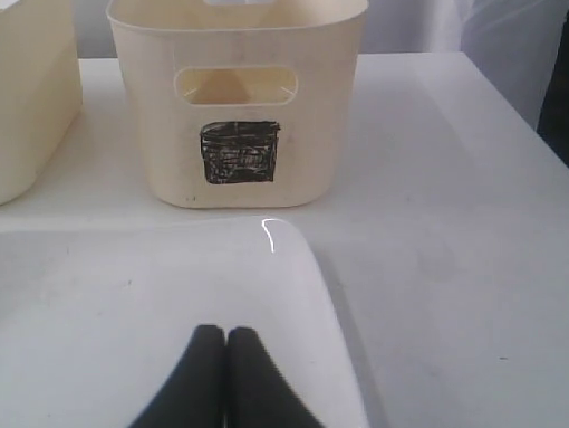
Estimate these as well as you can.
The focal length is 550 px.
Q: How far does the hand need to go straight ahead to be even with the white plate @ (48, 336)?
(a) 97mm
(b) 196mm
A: b
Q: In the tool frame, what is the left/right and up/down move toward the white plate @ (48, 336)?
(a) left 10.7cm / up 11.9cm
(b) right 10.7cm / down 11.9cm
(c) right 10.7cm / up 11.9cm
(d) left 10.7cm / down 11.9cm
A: d
